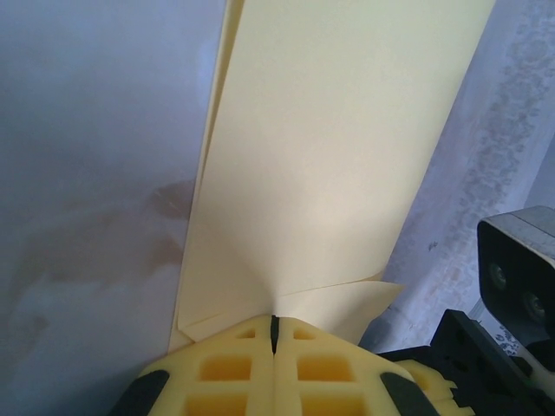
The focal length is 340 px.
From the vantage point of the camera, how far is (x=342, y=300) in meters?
0.125

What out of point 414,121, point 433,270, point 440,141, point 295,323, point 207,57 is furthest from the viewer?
point 433,270

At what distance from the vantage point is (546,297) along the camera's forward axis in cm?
10.2

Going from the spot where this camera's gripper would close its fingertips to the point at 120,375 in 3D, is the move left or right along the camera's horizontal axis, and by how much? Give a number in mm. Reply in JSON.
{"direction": "left", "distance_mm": 30}

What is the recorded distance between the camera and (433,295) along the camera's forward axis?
0.245 meters

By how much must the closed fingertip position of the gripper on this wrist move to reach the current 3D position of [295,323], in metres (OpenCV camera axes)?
(0.005, -0.006, -0.008)

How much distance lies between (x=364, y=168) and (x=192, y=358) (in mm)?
70

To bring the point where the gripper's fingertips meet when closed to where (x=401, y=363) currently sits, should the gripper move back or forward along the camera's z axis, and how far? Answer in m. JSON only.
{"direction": "forward", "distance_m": 0.045}

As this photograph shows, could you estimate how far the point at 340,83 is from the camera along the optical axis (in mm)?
80

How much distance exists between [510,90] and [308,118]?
0.195 m

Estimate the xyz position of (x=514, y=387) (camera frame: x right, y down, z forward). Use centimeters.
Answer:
(9.1, 6.6, 12.7)

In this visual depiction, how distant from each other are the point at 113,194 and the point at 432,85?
0.110 meters

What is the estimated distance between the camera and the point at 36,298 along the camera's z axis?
0.159ft

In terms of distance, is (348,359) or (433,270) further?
(433,270)

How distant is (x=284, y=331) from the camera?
0.081 meters

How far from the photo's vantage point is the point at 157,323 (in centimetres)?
6.7

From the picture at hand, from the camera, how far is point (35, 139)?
1.65 inches

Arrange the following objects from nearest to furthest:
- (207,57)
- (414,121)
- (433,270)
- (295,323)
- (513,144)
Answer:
1. (207,57)
2. (295,323)
3. (414,121)
4. (433,270)
5. (513,144)

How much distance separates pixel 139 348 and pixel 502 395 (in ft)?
0.437

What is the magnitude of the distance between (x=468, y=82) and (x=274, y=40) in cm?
12.3

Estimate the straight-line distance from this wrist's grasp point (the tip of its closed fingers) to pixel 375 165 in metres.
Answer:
0.060

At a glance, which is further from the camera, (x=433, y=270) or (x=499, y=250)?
(x=433, y=270)

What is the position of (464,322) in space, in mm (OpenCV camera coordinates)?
(90, 52, 158)

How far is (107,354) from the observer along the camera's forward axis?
2.38 inches

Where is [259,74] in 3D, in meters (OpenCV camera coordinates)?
(-0.002, -0.025, 0.063)

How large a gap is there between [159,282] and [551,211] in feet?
0.430

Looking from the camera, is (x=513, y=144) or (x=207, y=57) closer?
(x=207, y=57)
